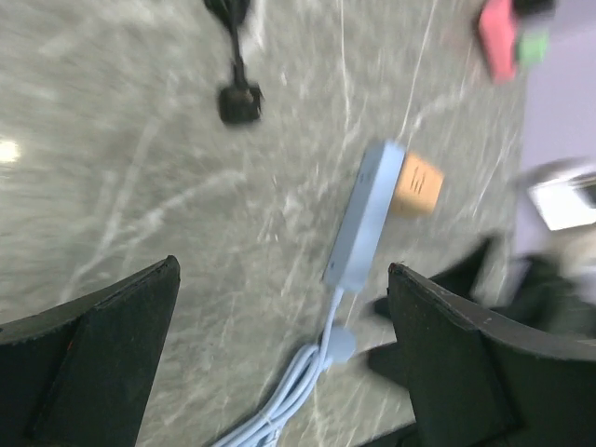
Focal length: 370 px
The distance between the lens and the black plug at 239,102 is 31 centimetres.
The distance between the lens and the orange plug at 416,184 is 41 centimetres.
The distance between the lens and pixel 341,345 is 40 centimetres.
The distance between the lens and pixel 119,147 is 27 centimetres.
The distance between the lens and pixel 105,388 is 9 centimetres.
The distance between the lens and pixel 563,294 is 17 centimetres.
